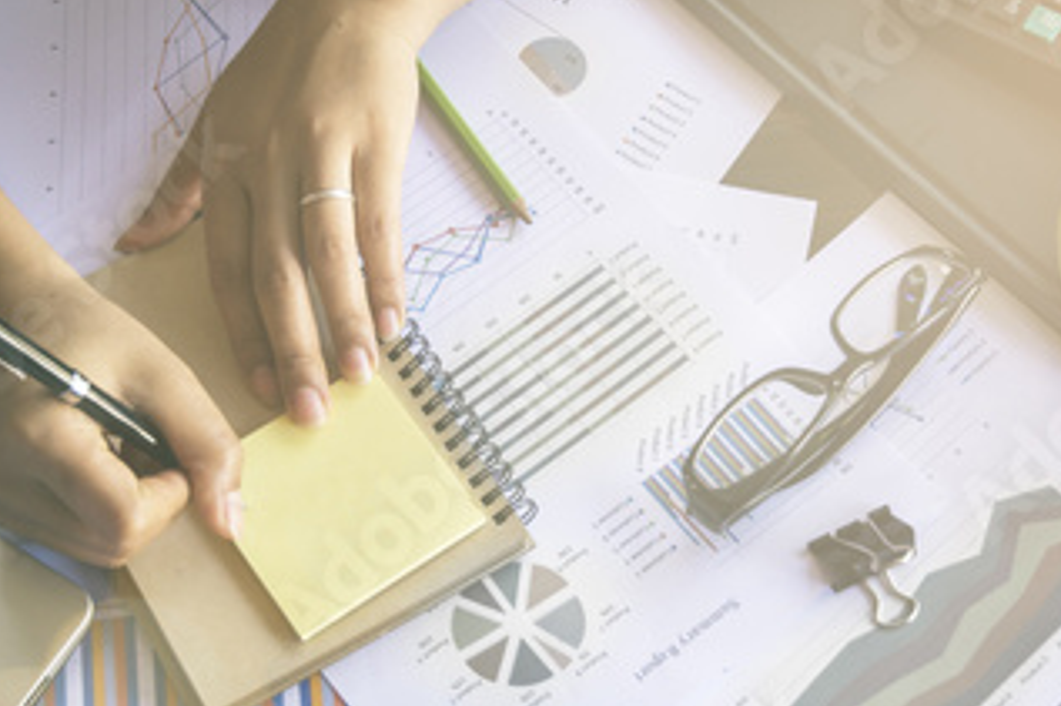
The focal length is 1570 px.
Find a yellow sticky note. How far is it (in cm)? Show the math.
Location: (346, 503)
Opposite edges: (262, 580), (426, 433)
Size in pixels = √((426 - 262)² + (580 - 433)²) = 220 px
True size ≈ 7.7 cm
Distance = focal length × true size / size in pixels = 1570 × 7.7 / 220 = 55.0 cm
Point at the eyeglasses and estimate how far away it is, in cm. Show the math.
Location: (831, 399)
Opposite edges: (691, 516), (962, 259)
Size in pixels = √((962 - 691)² + (516 - 259)²) = 373 px
True size ≈ 13.8 cm
Distance = focal length × true size / size in pixels = 1570 × 13.8 / 373 = 58.1 cm
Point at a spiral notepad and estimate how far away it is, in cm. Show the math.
Location: (376, 573)
Opposite edges: (195, 232), (356, 647)
Size in pixels = √((356 - 195)² + (647 - 232)²) = 445 px
True size ≈ 15.5 cm
Distance = focal length × true size / size in pixels = 1570 × 15.5 / 445 = 54.7 cm
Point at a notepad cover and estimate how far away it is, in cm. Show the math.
Location: (212, 573)
Opposite edges: (158, 252), (312, 667)
Size in pixels = √((312 - 158)² + (667 - 252)²) = 443 px
True size ≈ 15.4 cm
Distance = focal length × true size / size in pixels = 1570 × 15.4 / 443 = 54.6 cm
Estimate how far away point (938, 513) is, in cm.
56.6
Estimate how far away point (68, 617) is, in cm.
54.7
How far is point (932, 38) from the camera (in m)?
0.598
